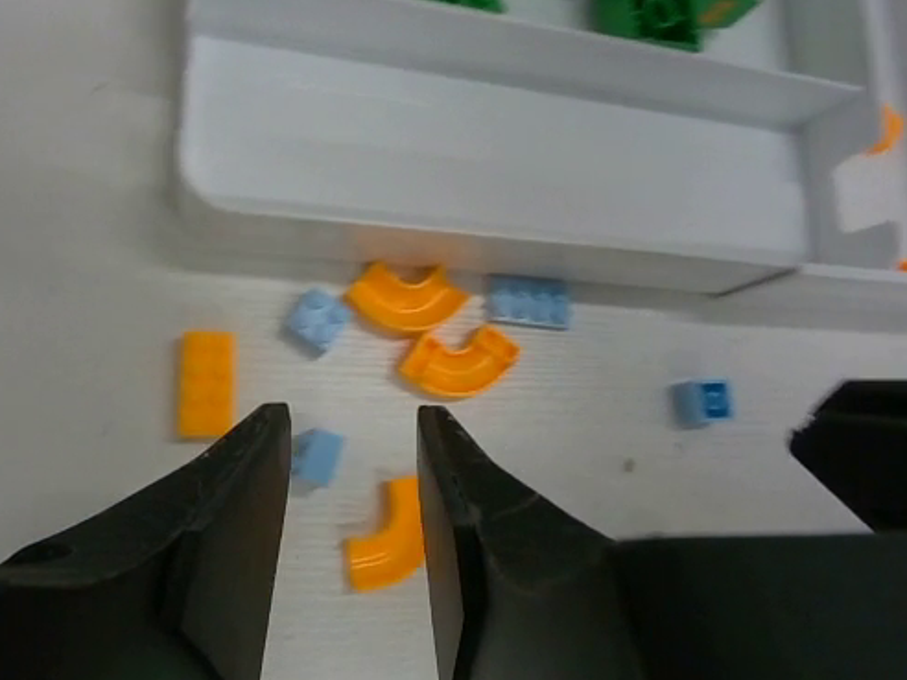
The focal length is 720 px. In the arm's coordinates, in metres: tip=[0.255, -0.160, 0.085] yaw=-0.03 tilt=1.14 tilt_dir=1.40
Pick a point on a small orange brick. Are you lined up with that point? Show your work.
Small orange brick: at (209, 351)
Going straight down, the gripper lands at: (304, 448)
Error right in the picture ~ -0.029 m
Error up in the picture ~ 0.029 m
Picture right, in the arm's axes = (cos(yaw), sin(yaw)) = (cos(-0.03), sin(-0.03)) = (1.000, -0.030)
Picture up, in the arm's axes = (-sin(yaw), cos(yaw)) = (0.030, 1.000)
Move = error right * picture right + error up * picture up = -0.029 * (1.000, -0.030) + 0.029 * (0.030, 1.000) = (-0.028, 0.030) m
Target = tip + move = (0.255, -0.160) + (-0.028, 0.030) = (0.227, -0.130) m
Distance to move = sqrt((-0.028)**2 + 0.030**2) = 0.041 m
Lined up (within 0.02 m)? 0.041 >= 0.02, so no
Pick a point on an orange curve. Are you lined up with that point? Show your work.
Orange curve: at (406, 308)
Going straight down, the gripper lands at: (304, 448)
Error right in the picture ~ 0.035 m
Error up in the picture ~ 0.047 m
Picture right, in the arm's axes = (cos(yaw), sin(yaw)) = (cos(-0.03), sin(-0.03)) = (1.000, -0.030)
Picture up, in the arm's axes = (-sin(yaw), cos(yaw)) = (0.030, 1.000)
Move = error right * picture right + error up * picture up = 0.035 * (1.000, -0.030) + 0.047 * (0.030, 1.000) = (0.036, 0.046) m
Target = tip + move = (0.255, -0.160) + (0.036, 0.046) = (0.291, -0.114) m
Distance to move = sqrt(0.036**2 + 0.046**2) = 0.058 m
Lined up (within 0.02 m)? 0.058 >= 0.02, so no
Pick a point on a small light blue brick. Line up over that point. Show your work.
Small light blue brick: at (520, 299)
Going straight down, the gripper lands at: (304, 448)
Error right in the picture ~ 0.079 m
Error up in the picture ~ 0.055 m
Picture right, in the arm's axes = (cos(yaw), sin(yaw)) = (cos(-0.03), sin(-0.03)) = (1.000, -0.030)
Picture up, in the arm's axes = (-sin(yaw), cos(yaw)) = (0.030, 1.000)
Move = error right * picture right + error up * picture up = 0.079 * (1.000, -0.030) + 0.055 * (0.030, 1.000) = (0.081, 0.053) m
Target = tip + move = (0.255, -0.160) + (0.081, 0.053) = (0.336, -0.107) m
Distance to move = sqrt(0.081**2 + 0.053**2) = 0.097 m
Already lined up (within 0.02 m)? 0.097 >= 0.02, so no
